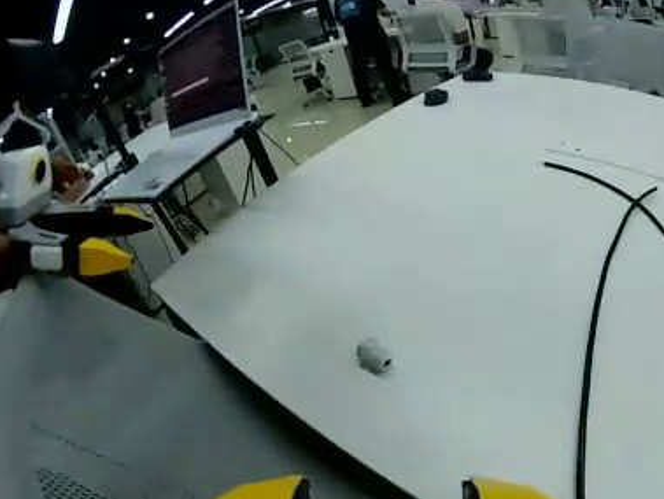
### Taking depth into account, what's the distance between the spot at pixel (296, 240) and the table at (593, 354)?
0.402 m

### How far apart are the gland at (374, 358) and the spot at pixel (365, 172) in real space, point to point?
0.404 m

### the camera and the table at (593, 354) less than 0.14 m apart? Write 1 for yes and 0 for no.
0

### Can you tell how far the gland at (374, 358) is from the camera?
0.312 m

